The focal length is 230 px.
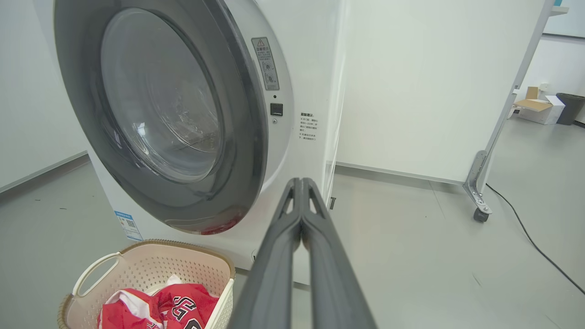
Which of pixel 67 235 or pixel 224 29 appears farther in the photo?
pixel 67 235

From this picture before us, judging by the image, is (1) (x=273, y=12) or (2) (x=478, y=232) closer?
(1) (x=273, y=12)

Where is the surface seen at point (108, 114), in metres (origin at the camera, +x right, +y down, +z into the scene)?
(-0.374, -0.101, 0.451)

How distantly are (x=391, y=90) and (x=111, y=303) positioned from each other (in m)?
0.996

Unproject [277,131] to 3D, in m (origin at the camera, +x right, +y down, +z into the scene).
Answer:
(-0.024, -0.054, 0.385)

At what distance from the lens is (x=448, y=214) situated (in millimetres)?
845

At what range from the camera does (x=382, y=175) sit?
1.084 meters

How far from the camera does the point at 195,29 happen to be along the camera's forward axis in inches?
10.30

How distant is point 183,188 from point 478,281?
30.86 inches

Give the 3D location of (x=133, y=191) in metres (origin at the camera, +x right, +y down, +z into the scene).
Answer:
(-0.327, 0.059, 0.460)

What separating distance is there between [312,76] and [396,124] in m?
0.687

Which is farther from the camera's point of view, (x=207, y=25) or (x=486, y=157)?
(x=486, y=157)

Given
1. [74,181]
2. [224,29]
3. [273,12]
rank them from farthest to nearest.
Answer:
[74,181]
[273,12]
[224,29]

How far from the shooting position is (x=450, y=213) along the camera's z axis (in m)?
0.850

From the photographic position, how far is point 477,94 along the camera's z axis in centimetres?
75.7

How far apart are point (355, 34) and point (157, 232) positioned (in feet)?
2.884

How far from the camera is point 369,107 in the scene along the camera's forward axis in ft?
2.897

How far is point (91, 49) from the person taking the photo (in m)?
0.376

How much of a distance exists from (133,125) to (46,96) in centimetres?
75.5

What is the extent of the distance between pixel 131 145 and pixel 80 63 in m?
0.169

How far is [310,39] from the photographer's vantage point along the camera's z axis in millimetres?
294

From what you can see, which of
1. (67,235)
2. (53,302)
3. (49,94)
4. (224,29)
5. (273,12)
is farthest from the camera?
(49,94)

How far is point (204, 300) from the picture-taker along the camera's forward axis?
477mm
